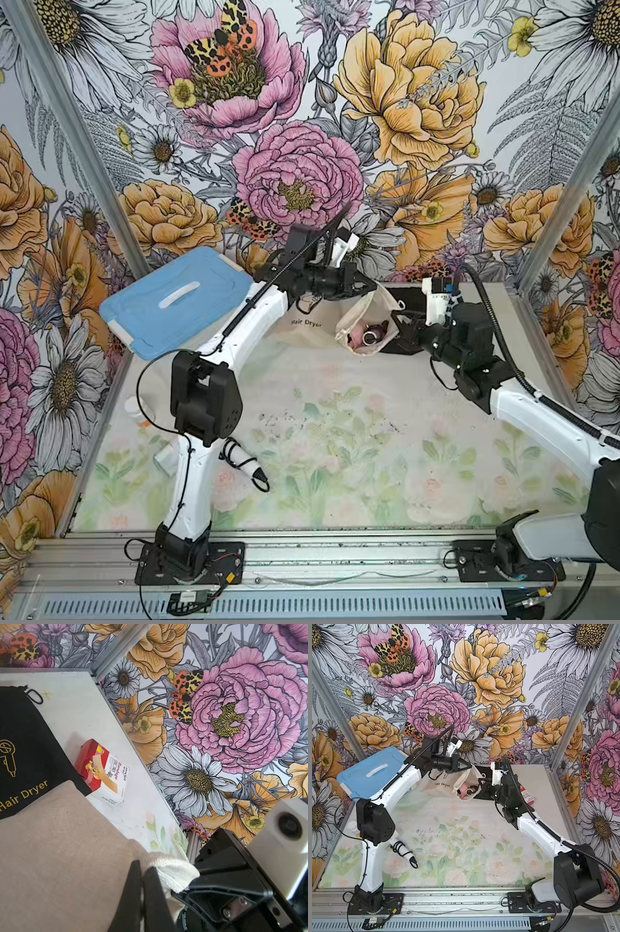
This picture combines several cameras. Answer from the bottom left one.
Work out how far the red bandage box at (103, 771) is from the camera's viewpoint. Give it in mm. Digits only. 419
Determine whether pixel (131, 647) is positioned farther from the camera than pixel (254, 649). yes
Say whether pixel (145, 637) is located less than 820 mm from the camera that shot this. yes
